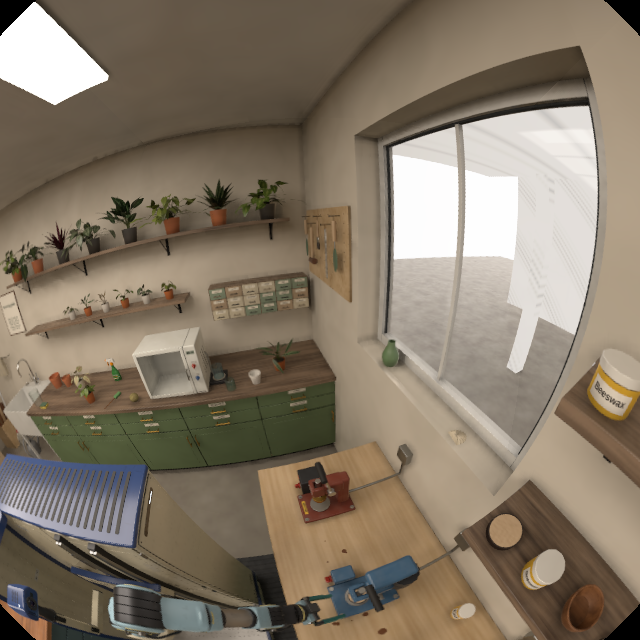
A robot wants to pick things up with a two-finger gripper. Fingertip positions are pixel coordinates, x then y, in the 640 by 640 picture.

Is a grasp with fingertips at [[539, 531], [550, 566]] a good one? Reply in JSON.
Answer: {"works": false, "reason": "finger_hits_object"}

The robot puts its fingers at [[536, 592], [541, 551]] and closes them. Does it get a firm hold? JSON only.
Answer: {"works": true}

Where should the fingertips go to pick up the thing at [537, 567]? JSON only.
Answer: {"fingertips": [[535, 552], [546, 590]]}

